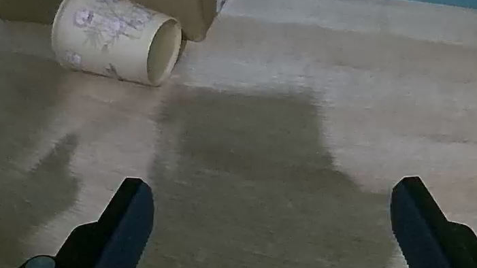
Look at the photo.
Which of the image's two halves, right or left, should you print if you want the paper cup at (101, 33) out of the print?
(A) left
(B) right
Answer:
B
Is the horizontal gap from the paper cup at (101, 33) to the left edge bigger than half the image width?
(A) yes
(B) no
Answer:
B
